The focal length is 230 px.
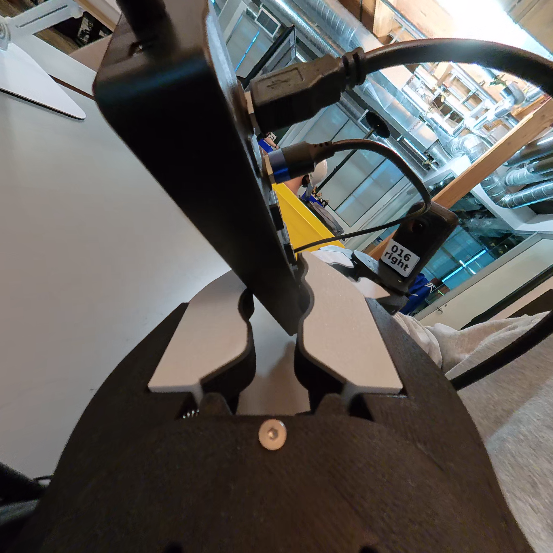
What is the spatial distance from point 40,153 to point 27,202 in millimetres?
84

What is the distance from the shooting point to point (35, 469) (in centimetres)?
9.6

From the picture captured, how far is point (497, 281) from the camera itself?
311.5 cm

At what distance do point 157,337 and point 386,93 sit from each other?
229.20 inches

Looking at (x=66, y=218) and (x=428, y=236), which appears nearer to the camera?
(x=66, y=218)

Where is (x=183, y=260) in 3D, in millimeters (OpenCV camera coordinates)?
(-106, -18, 264)

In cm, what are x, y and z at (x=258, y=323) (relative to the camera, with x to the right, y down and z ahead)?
(-2.2, 5.6, 28.0)

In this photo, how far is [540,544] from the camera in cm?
16.4

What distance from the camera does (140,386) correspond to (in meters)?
0.06

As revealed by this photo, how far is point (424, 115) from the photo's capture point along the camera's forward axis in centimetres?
378.1

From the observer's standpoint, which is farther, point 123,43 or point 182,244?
point 182,244

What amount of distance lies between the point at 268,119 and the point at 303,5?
6.18 metres

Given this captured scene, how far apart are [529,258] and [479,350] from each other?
400.2 centimetres

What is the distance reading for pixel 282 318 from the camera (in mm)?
123

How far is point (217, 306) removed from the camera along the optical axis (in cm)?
9.1

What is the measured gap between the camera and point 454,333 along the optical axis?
0.39 metres

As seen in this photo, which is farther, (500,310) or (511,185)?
(511,185)

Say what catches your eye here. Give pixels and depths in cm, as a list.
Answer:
- hub (191, 143): 4.9 cm
- blue-ringed plug (284, 166): 8.3 cm
- thick black USB plug (293, 90): 6.7 cm
- yellow bin (299, 221): 42.3 cm
